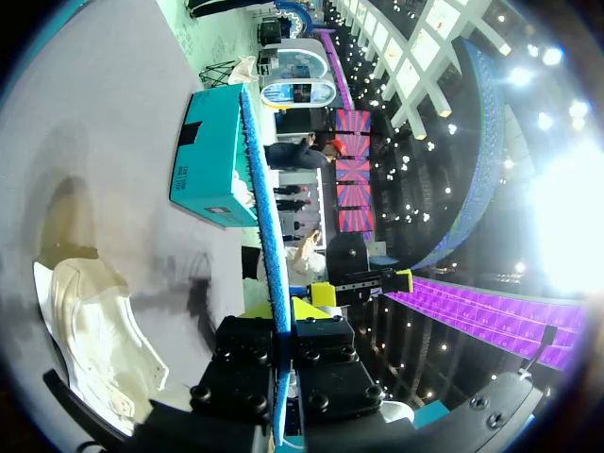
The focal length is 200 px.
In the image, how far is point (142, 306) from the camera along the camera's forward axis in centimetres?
23.0

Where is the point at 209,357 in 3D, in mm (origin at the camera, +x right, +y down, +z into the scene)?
(-232, 359, 424)

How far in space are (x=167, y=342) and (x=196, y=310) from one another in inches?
5.73

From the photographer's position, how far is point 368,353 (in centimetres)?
578.2

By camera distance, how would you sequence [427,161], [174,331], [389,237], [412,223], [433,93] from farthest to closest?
[389,237]
[412,223]
[427,161]
[433,93]
[174,331]

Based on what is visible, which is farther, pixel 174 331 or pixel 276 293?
pixel 174 331

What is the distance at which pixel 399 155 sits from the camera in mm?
4963

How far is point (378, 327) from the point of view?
569.1 centimetres

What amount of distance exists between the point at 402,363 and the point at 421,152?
19.303 feet

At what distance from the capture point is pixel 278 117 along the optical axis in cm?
615.3

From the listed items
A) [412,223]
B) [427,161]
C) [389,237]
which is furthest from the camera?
[389,237]

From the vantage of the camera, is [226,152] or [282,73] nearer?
[226,152]

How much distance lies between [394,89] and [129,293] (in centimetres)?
665.4

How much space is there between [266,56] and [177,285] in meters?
5.825

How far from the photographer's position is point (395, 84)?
397.1cm

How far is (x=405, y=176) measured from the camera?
4853 mm

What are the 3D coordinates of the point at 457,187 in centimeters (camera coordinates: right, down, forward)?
(342.2, -81.7, 312.1)

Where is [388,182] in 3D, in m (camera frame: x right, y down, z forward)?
(2.905, -1.352, 5.636)

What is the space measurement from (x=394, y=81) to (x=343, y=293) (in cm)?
617.8

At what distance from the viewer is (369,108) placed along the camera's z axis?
583.0 cm

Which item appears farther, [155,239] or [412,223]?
[412,223]

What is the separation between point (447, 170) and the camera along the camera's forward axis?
10.885ft

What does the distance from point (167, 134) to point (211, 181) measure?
14.8 cm
